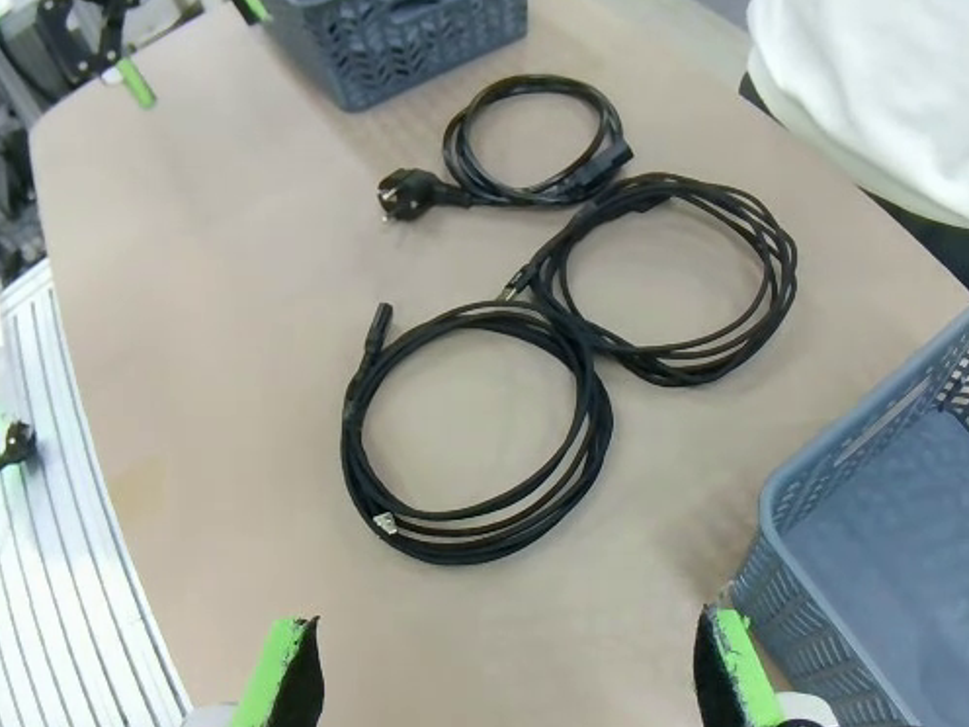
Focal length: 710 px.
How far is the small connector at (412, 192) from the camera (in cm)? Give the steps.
True size ~ 5.3 cm
Edge pixels: (379, 201), (447, 184)
Apparent size = sqrt((447 - 379)**2 + (201 - 184)**2) = 70 px
Distance from the camera = focal length * true size / apparent size = 710 * 5.3 / 70 = 53.8 cm
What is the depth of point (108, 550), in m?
0.580
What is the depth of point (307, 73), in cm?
60.8
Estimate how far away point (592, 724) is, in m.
0.355
